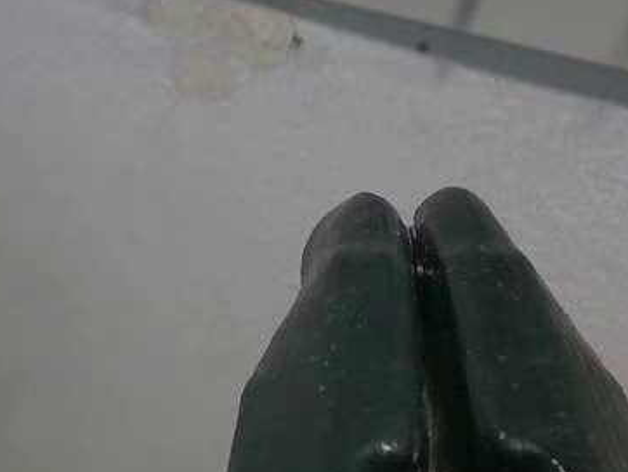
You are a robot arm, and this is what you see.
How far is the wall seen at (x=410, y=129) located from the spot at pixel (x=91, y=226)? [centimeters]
21.6
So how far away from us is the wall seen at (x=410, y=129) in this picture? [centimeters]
24.8
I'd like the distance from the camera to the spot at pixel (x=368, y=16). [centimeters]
23.9
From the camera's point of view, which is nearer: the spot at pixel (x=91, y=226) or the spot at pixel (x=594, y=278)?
spot at pixel (x=594, y=278)
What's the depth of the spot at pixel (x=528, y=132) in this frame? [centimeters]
22.2
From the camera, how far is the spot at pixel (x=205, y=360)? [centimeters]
37.9
